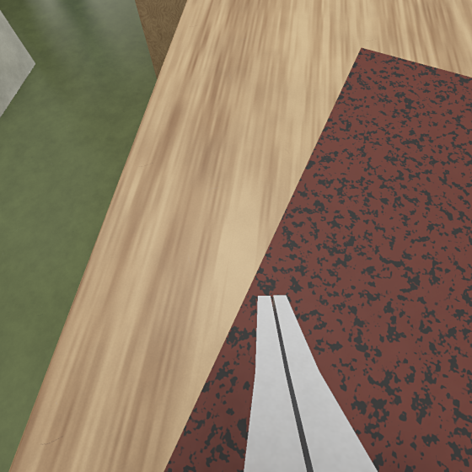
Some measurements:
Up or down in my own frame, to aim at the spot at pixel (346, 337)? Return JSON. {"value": "down"}
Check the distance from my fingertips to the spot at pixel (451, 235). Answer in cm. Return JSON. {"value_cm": 14.4}
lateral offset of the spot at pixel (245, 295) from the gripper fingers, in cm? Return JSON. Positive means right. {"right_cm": -0.6}
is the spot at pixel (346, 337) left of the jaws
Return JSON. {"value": false}
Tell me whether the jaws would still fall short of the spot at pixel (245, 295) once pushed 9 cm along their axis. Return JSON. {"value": false}
